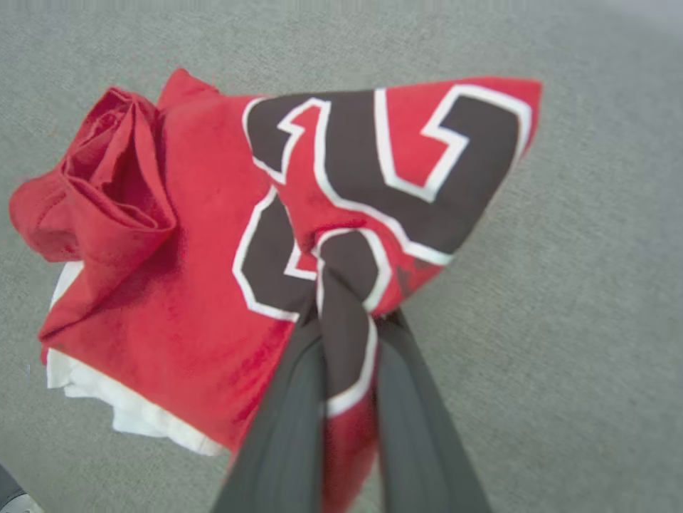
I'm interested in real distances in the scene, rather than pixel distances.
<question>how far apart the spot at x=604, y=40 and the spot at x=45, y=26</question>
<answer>approx. 416mm</answer>
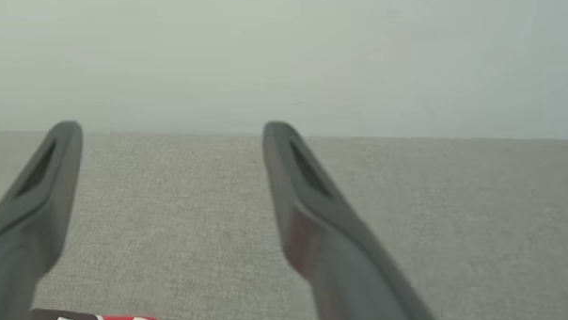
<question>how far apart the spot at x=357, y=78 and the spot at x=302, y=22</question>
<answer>approx. 105mm</answer>
